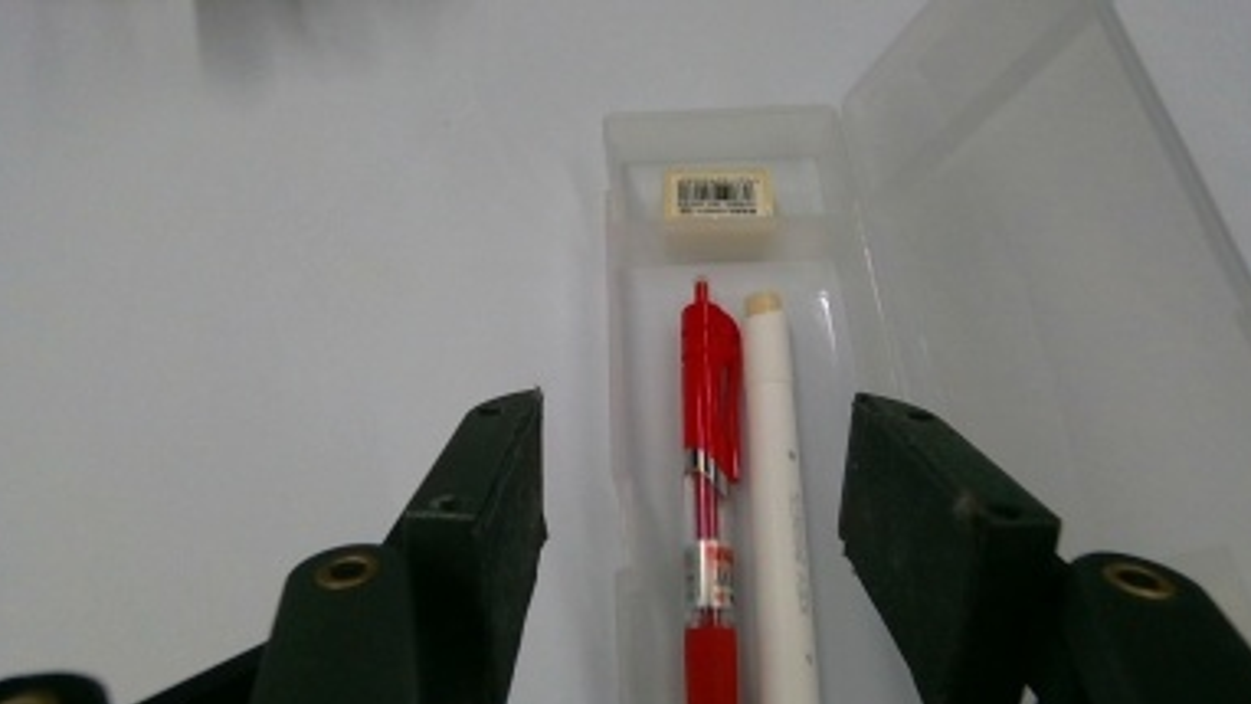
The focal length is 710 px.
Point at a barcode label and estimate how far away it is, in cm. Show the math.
Position in the image: (705, 194)
Endpoints: (666, 194), (771, 194)
Span in pixels = 771 - 666 = 105 px
Physical span ≈ 3.1 cm
Distance from the camera = focal length · physical span / span in pixels = 710 · 3.1 / 105 = 21.0 cm
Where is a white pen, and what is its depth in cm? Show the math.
Position in the image: (787, 656)
Endpoints: (753, 541), (805, 537)
Span in pixels = √((805 - 753)² + (541 - 537)²) = 52 px
Physical span ≈ 1.2 cm
Distance from the camera = focal length · physical span / span in pixels = 710 · 1.2 / 52 = 16.4 cm
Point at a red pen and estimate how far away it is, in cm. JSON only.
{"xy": [709, 329], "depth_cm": 19.4}
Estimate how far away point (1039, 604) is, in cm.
7.0
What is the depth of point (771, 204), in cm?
20.9
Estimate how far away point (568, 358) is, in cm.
20.4
